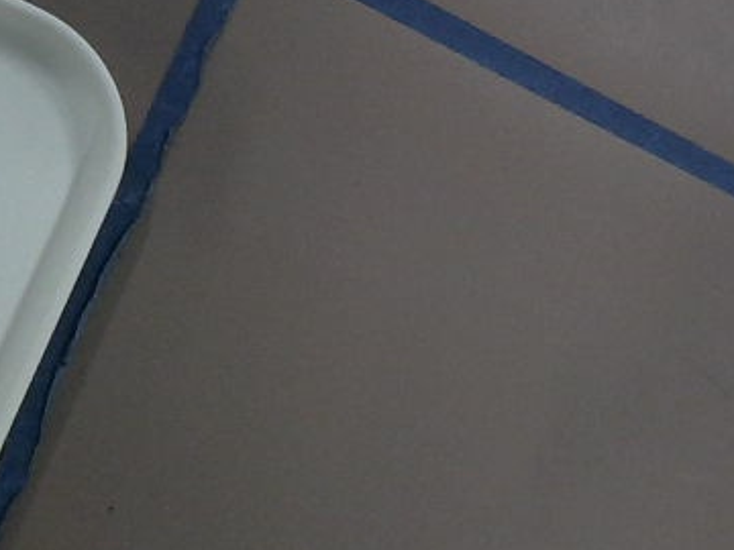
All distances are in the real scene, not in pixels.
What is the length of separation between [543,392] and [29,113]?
6.68 inches

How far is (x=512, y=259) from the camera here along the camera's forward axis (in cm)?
29.0

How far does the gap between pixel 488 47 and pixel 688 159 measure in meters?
0.078

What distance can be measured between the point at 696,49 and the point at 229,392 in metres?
0.184

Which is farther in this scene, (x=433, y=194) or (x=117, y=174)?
(x=433, y=194)

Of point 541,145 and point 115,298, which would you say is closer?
point 115,298

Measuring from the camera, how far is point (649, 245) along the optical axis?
30.4 cm

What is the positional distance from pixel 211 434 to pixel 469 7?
0.146 meters

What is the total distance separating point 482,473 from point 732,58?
159 mm

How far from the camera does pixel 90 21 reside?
25.1cm

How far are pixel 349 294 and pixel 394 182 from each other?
0.117ft

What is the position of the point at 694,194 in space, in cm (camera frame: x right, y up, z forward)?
(10.7, 2.6, 30.8)

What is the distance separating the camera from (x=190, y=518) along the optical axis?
26.6cm

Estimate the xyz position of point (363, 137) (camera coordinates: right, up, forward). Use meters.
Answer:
(-0.001, 0.040, 0.275)

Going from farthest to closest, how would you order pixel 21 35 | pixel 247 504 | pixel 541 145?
pixel 541 145
pixel 247 504
pixel 21 35

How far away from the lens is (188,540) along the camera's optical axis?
26.6 centimetres

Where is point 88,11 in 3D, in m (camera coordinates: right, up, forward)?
(-0.074, 0.070, 0.251)

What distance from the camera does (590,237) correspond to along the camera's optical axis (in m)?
0.298

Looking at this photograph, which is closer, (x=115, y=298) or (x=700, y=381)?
(x=115, y=298)

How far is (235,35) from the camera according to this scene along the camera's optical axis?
10.35 inches

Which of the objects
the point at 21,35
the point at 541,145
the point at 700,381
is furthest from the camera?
the point at 700,381

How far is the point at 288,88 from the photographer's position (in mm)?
268

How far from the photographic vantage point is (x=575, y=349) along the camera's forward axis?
0.298m
